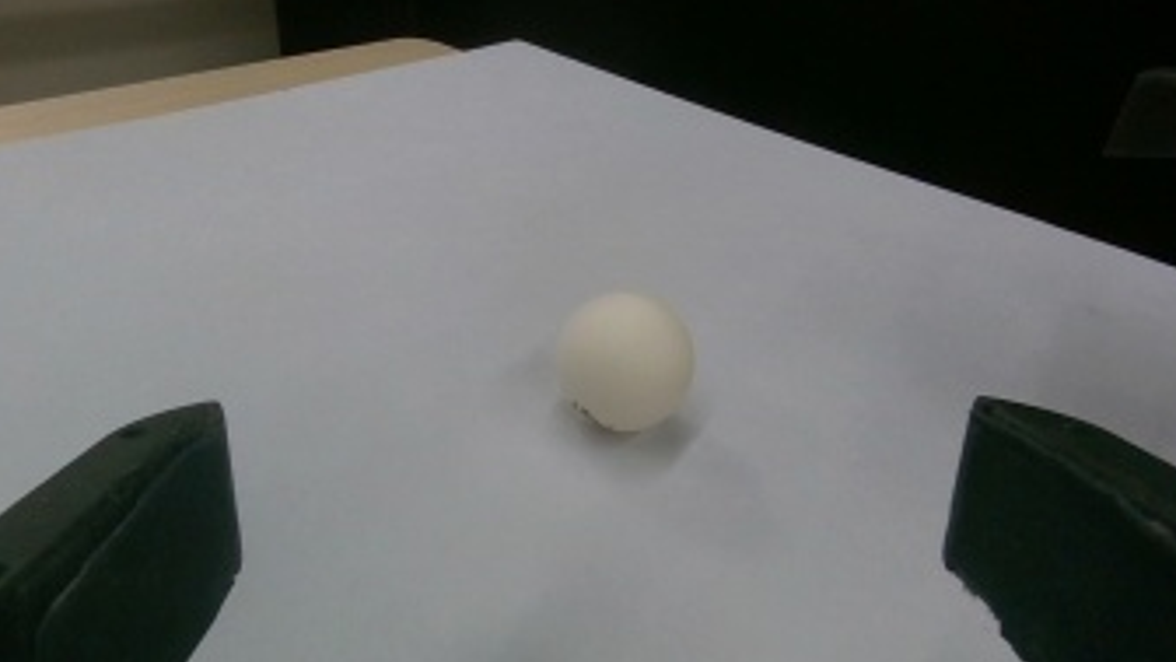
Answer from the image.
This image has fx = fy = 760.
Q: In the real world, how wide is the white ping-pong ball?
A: 4 centimeters
